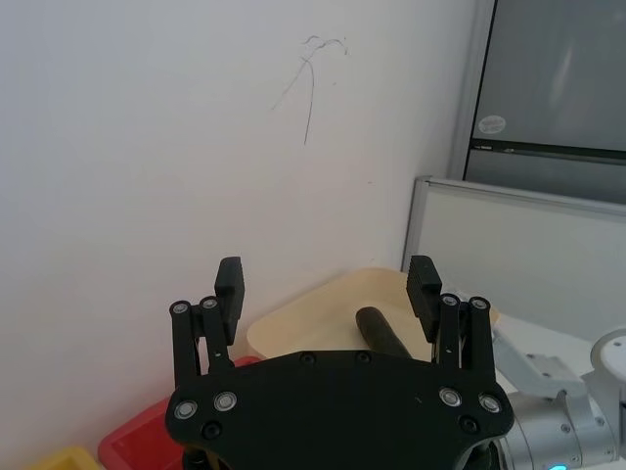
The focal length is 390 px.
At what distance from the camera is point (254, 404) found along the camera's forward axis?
4.18 inches

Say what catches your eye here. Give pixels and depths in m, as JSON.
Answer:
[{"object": "beige tray", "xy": [323, 313], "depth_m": 0.657}]

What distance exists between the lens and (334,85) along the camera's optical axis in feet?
1.843

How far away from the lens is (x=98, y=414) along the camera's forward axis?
0.362 meters

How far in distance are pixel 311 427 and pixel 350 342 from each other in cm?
58.6

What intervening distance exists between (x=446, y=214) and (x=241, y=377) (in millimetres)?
858

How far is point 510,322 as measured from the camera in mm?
750

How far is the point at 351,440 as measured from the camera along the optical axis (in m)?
0.097

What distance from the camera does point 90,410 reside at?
35.4 cm

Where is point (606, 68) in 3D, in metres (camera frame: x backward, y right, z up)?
(-0.910, 0.704, 0.401)

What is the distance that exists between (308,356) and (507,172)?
1.107m

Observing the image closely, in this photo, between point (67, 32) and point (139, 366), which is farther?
point (139, 366)

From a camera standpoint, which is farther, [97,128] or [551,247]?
[551,247]

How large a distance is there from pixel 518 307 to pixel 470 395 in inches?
34.14

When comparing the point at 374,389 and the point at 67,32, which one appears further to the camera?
the point at 67,32

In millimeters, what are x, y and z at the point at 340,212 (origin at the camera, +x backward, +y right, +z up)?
(-678, 50, 41)

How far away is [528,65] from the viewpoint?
38.61 inches

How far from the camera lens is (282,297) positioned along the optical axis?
593 millimetres
